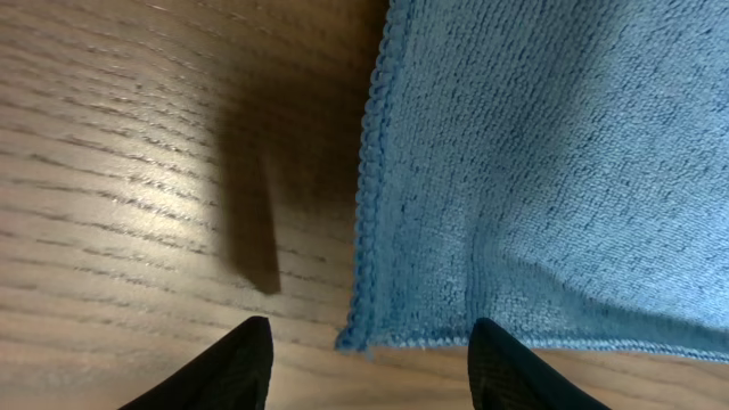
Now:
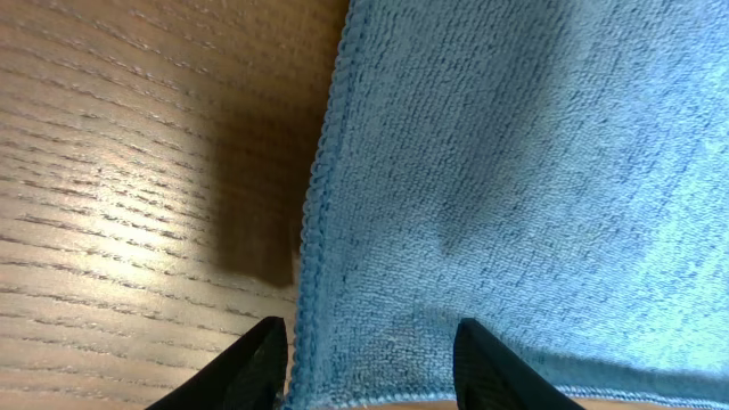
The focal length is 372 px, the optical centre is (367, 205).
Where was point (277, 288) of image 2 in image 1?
[325, 225]
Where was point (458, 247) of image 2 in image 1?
[522, 183]
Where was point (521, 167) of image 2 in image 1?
[598, 92]
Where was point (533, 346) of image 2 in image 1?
[597, 298]
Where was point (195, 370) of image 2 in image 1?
[241, 309]
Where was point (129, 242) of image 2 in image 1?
[172, 168]
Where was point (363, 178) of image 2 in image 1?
[423, 98]
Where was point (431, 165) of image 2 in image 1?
[497, 87]
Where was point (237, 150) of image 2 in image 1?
[284, 67]
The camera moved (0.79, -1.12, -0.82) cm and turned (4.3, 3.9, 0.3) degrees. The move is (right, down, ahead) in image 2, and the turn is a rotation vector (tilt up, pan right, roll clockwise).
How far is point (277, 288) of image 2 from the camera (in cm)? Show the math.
Match in image 1: (325, 225)
Lens distortion: small
Without the rotation = (325, 225) rotated by (-4.3, -3.9, -0.3) degrees = (299, 254)
Parallax in y = 254 − 288 = -34 px
Pixels from centre = 254 − 205 = 49 px
Depth = (focal length × move down − pixels from centre × move ahead) ÷ parallax = (372 × (-1.12) − 49 × (-0.82)) ÷ (-34) = (-416.64 − (-40.18)) ÷ (-34) = -376.46 ÷ (-34) = 11.1 cm
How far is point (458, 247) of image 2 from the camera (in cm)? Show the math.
Match in image 1: (522, 183)
Lens distortion: small
Without the rotation = (522, 183) rotated by (-4.3, -3.9, -0.3) degrees = (493, 210)
Parallax in y = 210 − 247 = -37 px
Pixels from centre = 210 − 205 = 5 px
Depth = (focal length × move down − pixels from centre × move ahead) ÷ parallax = (372 × (-1.12) − 5 × (-0.82)) ÷ (-37) = (-416.64 − (-4.1)) ÷ (-37) = -412.54 ÷ (-37) = 11.1 cm
